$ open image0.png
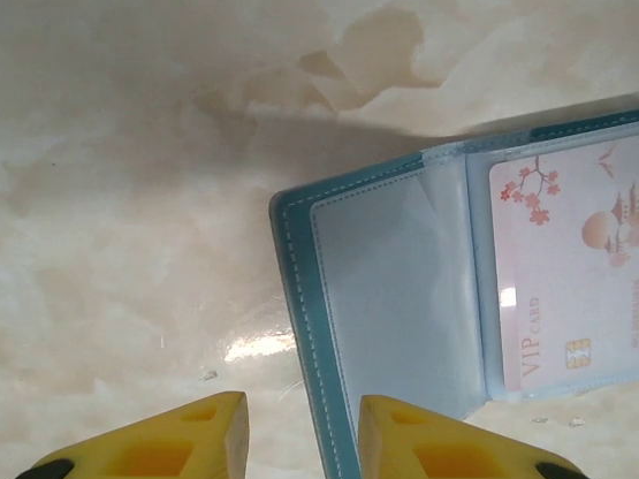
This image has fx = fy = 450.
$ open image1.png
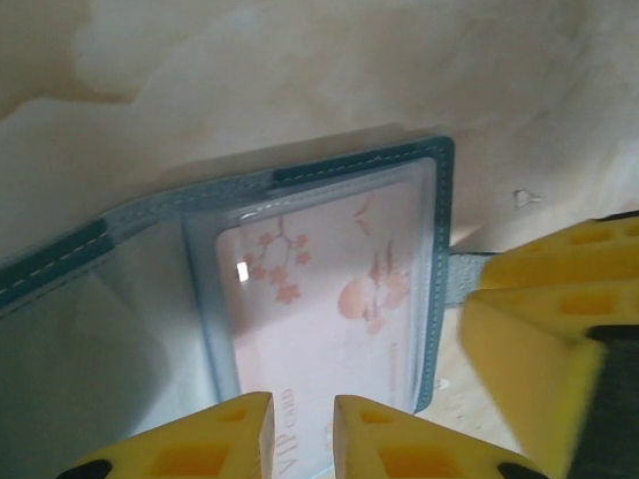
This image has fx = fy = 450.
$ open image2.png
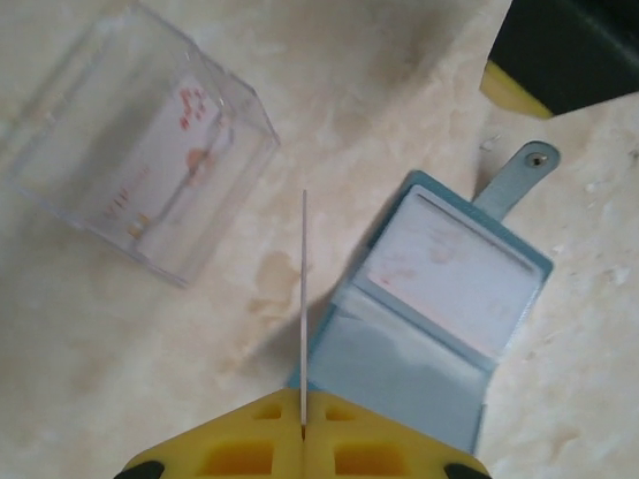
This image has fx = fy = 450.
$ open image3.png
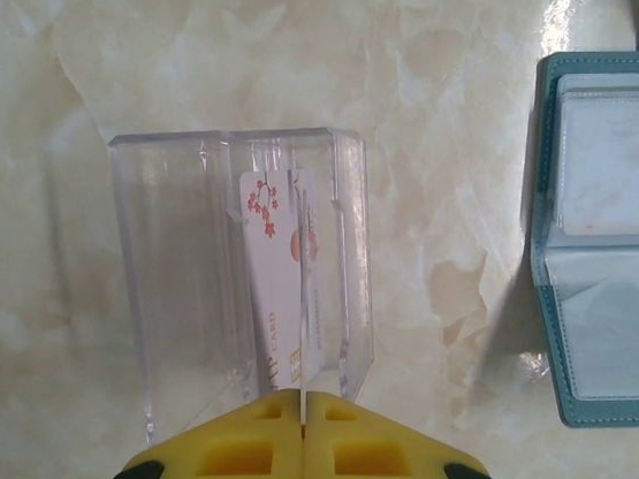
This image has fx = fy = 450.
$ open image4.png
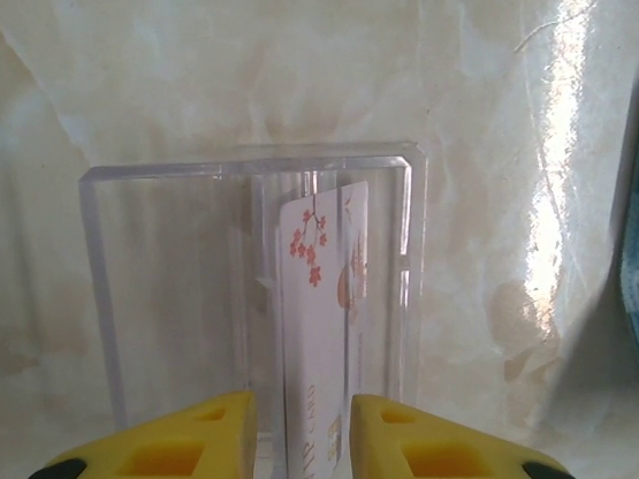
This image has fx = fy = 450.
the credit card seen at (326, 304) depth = 0.12 metres
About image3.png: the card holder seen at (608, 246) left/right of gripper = right
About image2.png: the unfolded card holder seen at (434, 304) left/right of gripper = right
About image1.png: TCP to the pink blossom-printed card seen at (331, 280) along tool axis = 0.03 metres
